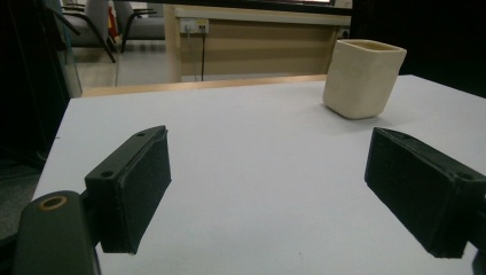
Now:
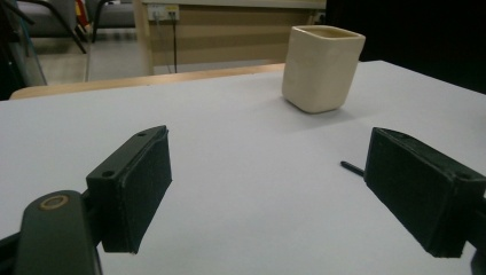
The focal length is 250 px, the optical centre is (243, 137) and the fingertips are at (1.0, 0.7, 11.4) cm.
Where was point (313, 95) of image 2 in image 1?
[355, 102]
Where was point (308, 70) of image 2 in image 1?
[352, 79]
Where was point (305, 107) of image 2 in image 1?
[346, 113]
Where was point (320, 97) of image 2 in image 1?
[362, 105]
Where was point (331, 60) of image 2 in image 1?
[375, 70]
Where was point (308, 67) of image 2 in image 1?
[353, 76]
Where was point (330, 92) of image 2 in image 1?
[371, 100]
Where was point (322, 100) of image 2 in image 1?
[364, 107]
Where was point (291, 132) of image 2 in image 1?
[329, 136]
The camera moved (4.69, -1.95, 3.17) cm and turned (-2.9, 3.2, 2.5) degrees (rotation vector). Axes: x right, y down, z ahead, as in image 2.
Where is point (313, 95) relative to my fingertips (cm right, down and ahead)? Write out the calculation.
In image 1: (355, 102)
Lens distortion: small
With the camera's turn undone = (355, 102) rotated by (2.9, -3.2, -2.5) degrees = (338, 85)
Disparity in x = 338 − 313 = 25 px
Pixels from centre = 338 − 243 = 95 px
Depth = (focal length × move right − pixels from centre × move ahead) / disparity = (250 × 4.69 − 95 × 3.17) / 25 = (1172.5 − 301.15) / 25 = 871.35 / 25 = 34.9 cm
Right of the camera ≈ 9.9 cm
Down from the camera ≈ -5.9 cm
Offset = (right, down, depth) − fingertips = (9.9, -5.9, 34.9) − (1.0, 0.7, 11.4) = (8.9, -6.6, 23.5) cm
Would closing now pinch that exact spot? no
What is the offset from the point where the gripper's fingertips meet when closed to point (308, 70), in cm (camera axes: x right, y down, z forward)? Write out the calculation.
In image 1: (352, 79)
Lens distortion: small
With the camera's turn undone = (352, 79) rotated by (2.9, -3.2, -2.5) degrees = (334, 63)
Disparity in x = 334 − 308 = 26 px
Pixels from centre = 334 − 243 = 91 px
Depth = (focal length × move right − pixels from centre × move ahead) / disparity = (250 × 4.69 − 91 × 3.17) / 26 = (1172.5 − 288.47) / 26 = 884.03 / 26 = 34.0 cm
Right of the camera ≈ 9.0 cm
Down from the camera ≈ -9.2 cm
Offset = (right, down, depth) − fingertips = (9.0, -9.2, 34.0) − (1.0, 0.7, 11.4) = (8.0, -9.9, 22.6) cm
Would closing now pinch that exact spot? no
